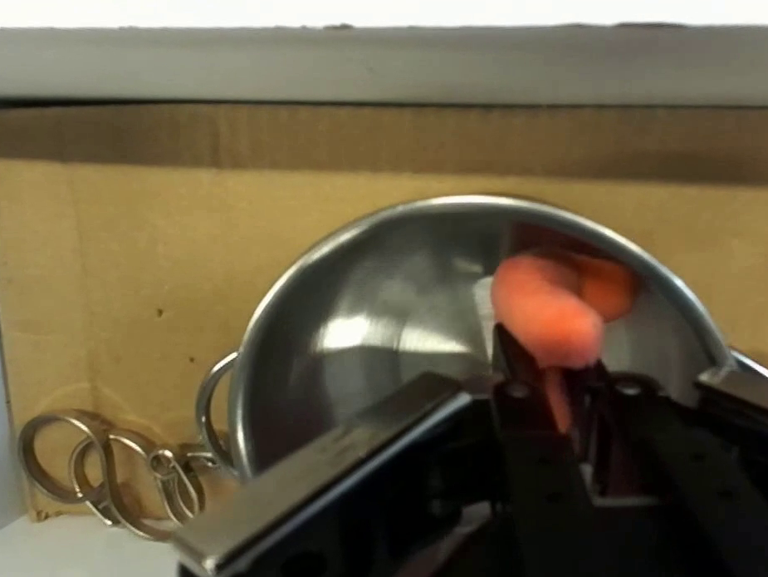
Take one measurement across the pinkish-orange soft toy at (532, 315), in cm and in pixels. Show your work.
Physical size ≈ 3.4 cm
Edge pixels: (491, 294), (600, 352)
Size in the image = √((600 - 491)² + (352 - 294)²) = 123 px
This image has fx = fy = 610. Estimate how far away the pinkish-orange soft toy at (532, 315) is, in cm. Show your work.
Depth = focal length × physical size / size in the image = 610 × 3.4 / 123 = 16.9 cm
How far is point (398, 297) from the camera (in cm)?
18.3
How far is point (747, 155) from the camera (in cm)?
17.5
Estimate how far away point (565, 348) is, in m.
0.149
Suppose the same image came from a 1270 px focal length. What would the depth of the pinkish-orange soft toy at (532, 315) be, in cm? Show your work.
Depth = focal length × physical size / size in the image = 1270 × 3.4 / 123 = 35.1 cm
